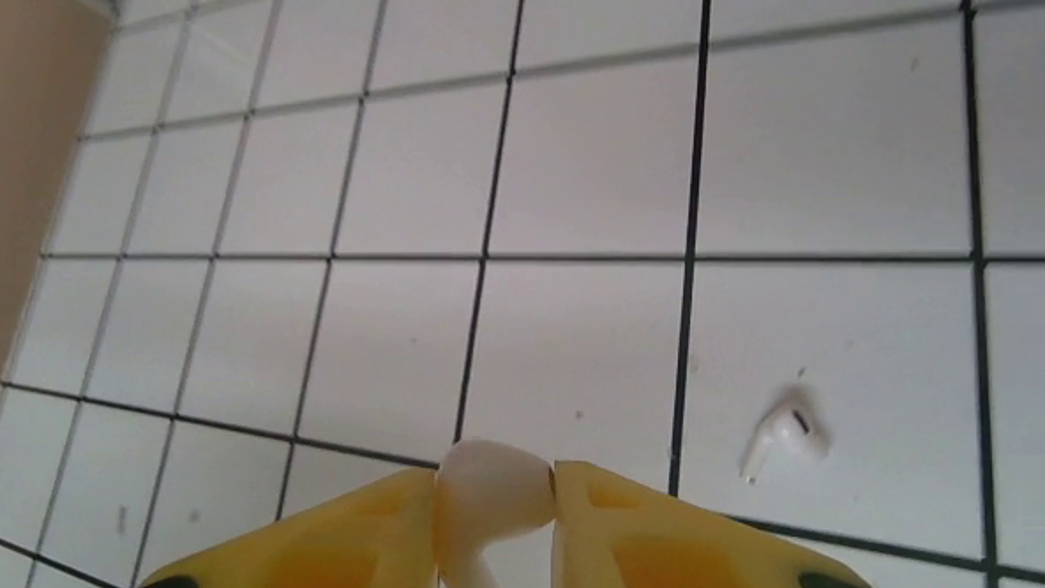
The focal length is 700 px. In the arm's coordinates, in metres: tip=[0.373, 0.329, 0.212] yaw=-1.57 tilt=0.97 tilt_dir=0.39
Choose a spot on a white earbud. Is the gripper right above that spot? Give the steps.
White earbud: pixel (788, 426)
Spot straight below the gripper: (495, 504)
Offset right in the picture ≈ 0.014 m
Offset up in the picture ≈ 0.034 m
Picture right, in the arm's axes = (cos(yaw), sin(yaw)) = (cos(-1.57), sin(-1.57)) = (0.001, -1.000)
Picture up, in the arm's axes = (-sin(yaw), cos(yaw)) = (1.000, 0.001)
Move = offset right × picture right + offset up × picture up = 0.014 × (0.001, -1.000) + 0.034 × (1.000, 0.001) = (0.034, -0.014) m
Goal = tip + move = (0.373, 0.329) + (0.034, -0.014) = (0.407, 0.315) m
Distance to move = √(0.034² + (-0.014)²) = 0.037 m
Lined up (within 0.02 m)? 0.037 ≥ 0.02, so no
